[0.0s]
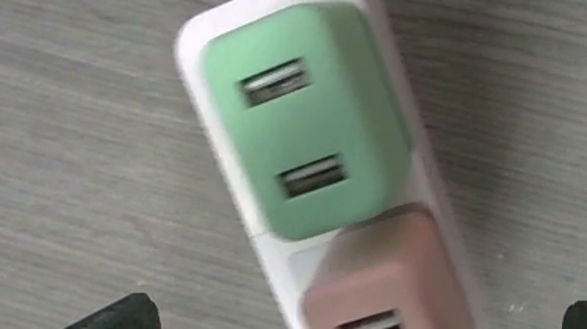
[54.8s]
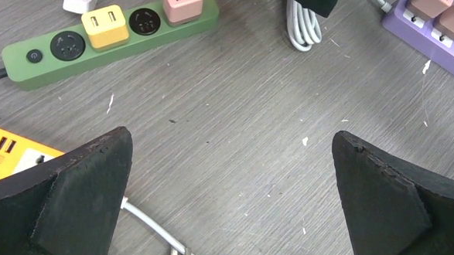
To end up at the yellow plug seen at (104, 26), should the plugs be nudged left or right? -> left
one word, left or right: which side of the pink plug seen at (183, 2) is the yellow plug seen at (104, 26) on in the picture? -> left
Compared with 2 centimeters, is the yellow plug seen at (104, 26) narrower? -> No.
